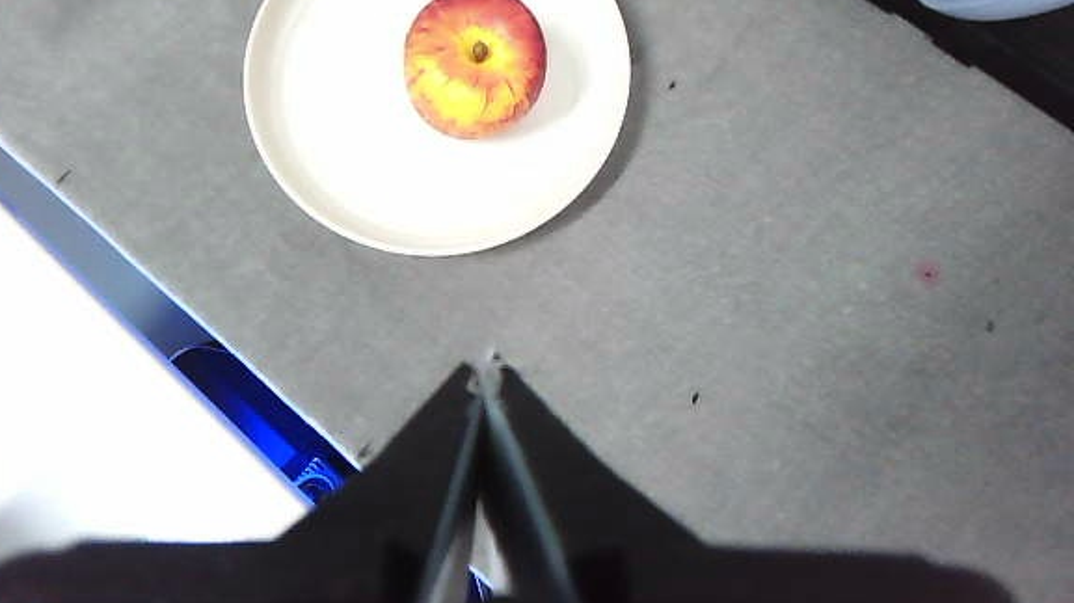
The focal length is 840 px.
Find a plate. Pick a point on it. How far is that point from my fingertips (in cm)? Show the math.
Where the fingertips would meet: at (492, 381), depth: about 13.4 cm
Plate: at (349, 149), depth: about 44.6 cm
Forward = object depth - fingertip depth = 44.6 - 13.4 = 31.2 cm
Right of the fingertips: about -7.6 cm
Down from the fingertips: about -6.3 cm
Distance = sqrt(forward^2 + right^2 + down^2) = sqrt(31.2^2 + (-7.6)^2 + (-6.3)^2) = 32.7 cm
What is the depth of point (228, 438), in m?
0.410
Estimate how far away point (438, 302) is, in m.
0.428
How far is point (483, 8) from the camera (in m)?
0.397
